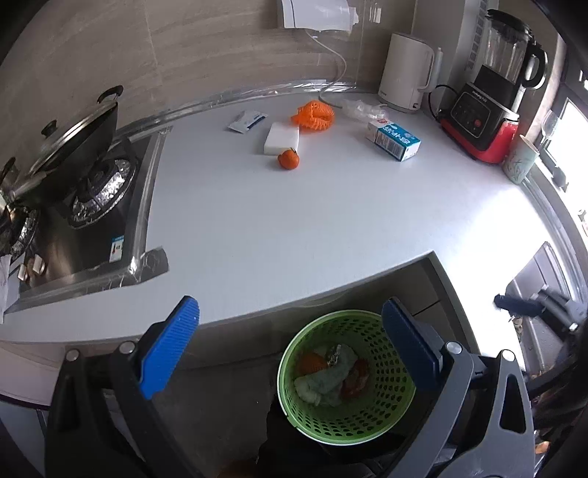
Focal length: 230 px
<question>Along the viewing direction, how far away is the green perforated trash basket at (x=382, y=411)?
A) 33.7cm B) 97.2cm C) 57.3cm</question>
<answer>A</answer>
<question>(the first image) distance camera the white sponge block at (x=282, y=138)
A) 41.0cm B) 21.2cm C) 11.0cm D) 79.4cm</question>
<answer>A</answer>
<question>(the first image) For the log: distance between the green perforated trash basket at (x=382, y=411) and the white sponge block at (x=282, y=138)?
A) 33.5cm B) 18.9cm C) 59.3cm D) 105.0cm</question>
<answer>C</answer>
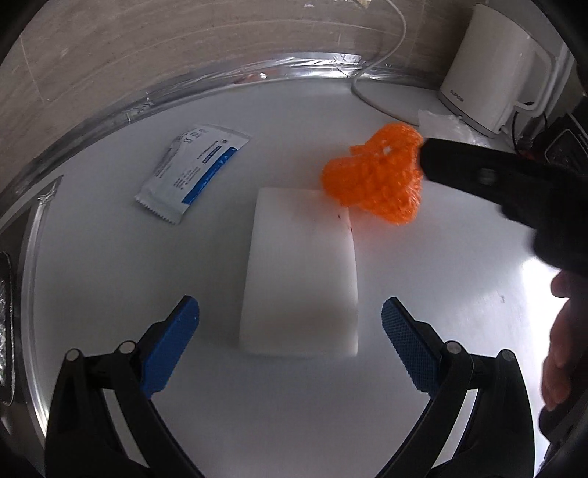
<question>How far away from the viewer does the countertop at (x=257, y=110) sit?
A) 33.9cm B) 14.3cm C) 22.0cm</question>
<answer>C</answer>
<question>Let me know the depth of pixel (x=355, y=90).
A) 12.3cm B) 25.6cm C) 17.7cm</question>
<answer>B</answer>
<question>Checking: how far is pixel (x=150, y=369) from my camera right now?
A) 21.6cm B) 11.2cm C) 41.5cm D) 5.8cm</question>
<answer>D</answer>
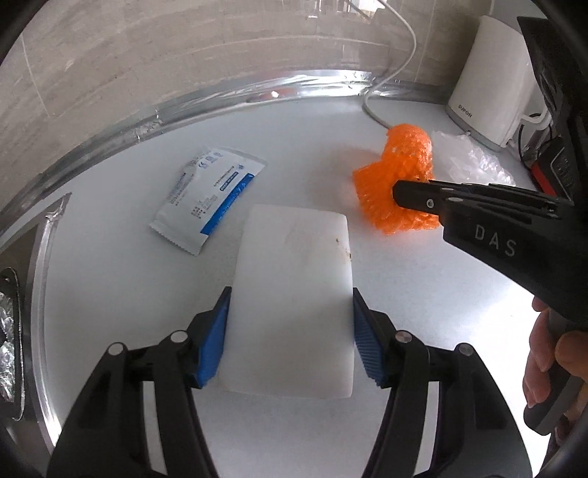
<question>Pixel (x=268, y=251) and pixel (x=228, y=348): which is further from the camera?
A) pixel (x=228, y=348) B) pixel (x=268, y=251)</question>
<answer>B</answer>
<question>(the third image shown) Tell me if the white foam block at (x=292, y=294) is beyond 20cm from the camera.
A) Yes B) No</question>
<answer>B</answer>
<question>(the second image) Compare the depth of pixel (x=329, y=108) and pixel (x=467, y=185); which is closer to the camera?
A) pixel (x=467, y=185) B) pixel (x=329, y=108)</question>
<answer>A</answer>
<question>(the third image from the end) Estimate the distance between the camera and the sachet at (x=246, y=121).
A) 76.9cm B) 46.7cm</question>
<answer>B</answer>
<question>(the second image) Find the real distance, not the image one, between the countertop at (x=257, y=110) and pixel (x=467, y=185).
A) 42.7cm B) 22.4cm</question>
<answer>B</answer>
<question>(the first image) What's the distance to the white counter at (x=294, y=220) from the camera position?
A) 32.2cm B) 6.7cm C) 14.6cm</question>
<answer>A</answer>
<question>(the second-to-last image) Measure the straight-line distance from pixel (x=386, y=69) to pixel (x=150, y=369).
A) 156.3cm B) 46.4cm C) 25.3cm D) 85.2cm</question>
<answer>B</answer>
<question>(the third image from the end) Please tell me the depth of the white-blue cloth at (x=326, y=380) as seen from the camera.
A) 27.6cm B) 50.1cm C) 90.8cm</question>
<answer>B</answer>
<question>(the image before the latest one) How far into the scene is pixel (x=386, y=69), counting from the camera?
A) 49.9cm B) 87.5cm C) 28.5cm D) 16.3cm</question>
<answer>C</answer>
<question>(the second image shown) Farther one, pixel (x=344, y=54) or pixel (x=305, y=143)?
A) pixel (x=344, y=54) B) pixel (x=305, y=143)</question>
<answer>A</answer>
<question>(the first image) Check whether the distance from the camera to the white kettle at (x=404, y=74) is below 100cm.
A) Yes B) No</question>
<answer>A</answer>
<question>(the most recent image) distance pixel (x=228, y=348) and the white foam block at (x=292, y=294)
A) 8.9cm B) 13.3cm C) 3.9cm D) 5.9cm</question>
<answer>C</answer>
